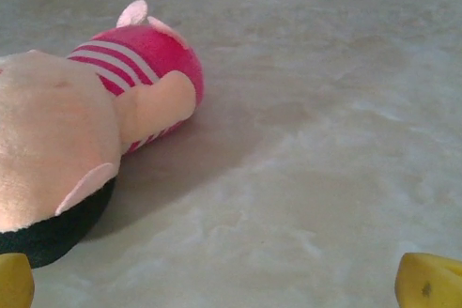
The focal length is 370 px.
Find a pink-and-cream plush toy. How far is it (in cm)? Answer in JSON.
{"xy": [35, 144], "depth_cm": 14.6}
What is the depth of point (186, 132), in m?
0.262
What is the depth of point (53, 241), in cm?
15.8
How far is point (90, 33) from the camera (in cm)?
38.4
